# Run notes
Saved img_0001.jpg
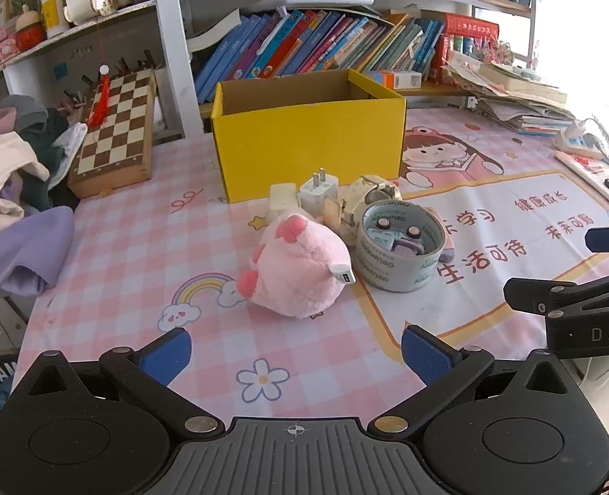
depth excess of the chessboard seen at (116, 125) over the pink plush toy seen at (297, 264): 24.0 cm
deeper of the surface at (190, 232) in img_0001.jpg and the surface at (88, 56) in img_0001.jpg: the surface at (88, 56) in img_0001.jpg
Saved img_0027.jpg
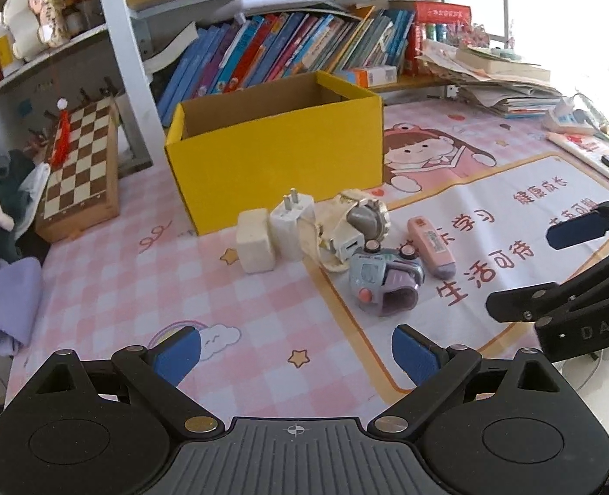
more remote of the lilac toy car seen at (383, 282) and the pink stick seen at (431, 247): the pink stick
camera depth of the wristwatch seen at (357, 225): 30.1 cm
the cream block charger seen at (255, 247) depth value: 29.0 cm
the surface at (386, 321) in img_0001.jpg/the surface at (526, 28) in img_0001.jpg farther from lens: the surface at (526, 28) in img_0001.jpg
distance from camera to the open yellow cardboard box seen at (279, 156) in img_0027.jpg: 33.7 cm
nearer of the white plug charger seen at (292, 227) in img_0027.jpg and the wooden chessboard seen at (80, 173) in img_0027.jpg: the white plug charger
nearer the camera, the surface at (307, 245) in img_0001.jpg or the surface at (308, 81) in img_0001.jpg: the surface at (307, 245) in img_0001.jpg
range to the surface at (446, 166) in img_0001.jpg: 46.6 cm
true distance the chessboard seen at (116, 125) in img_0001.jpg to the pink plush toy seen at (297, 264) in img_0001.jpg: 46.4 cm
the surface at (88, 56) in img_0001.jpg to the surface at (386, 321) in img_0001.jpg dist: 96.3 cm
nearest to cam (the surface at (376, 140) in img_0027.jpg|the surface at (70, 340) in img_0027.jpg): the surface at (70, 340) in img_0027.jpg
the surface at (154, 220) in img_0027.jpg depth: 41.1 cm
